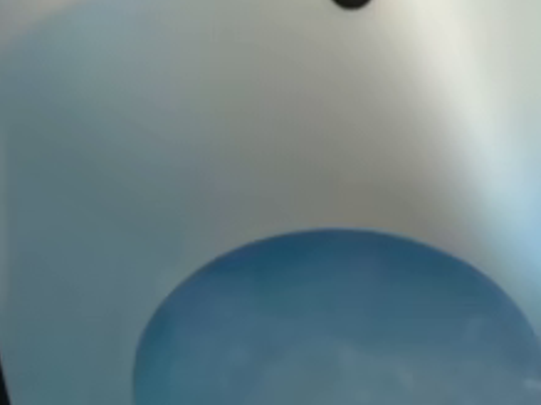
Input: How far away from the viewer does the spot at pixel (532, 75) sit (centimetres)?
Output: 6.2 centimetres
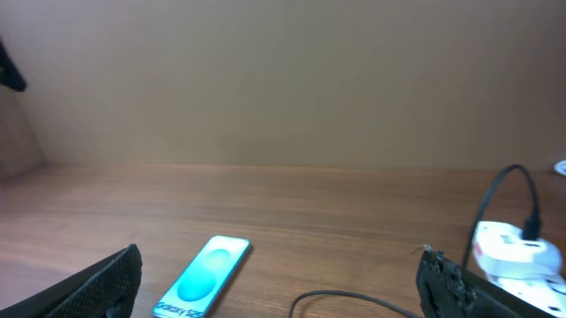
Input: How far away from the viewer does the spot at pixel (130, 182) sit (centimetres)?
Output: 70.7 centimetres
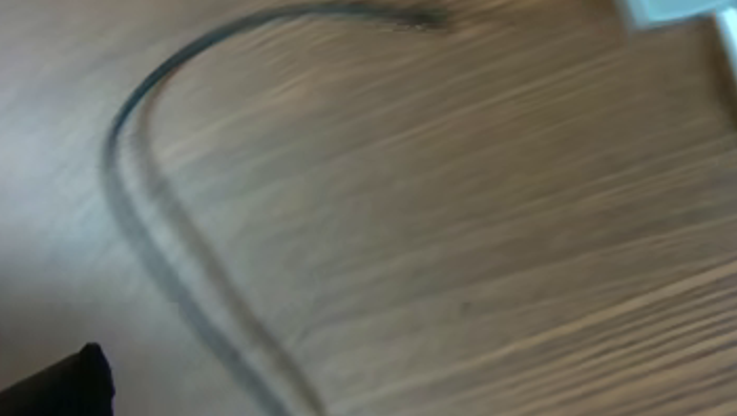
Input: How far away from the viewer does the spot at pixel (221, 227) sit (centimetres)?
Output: 29.3 centimetres
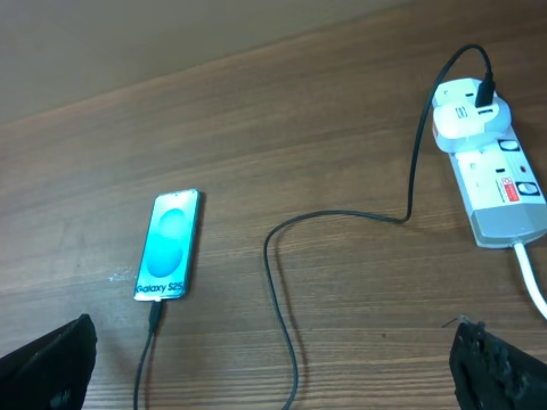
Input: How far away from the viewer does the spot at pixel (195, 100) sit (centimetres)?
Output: 60.7 centimetres
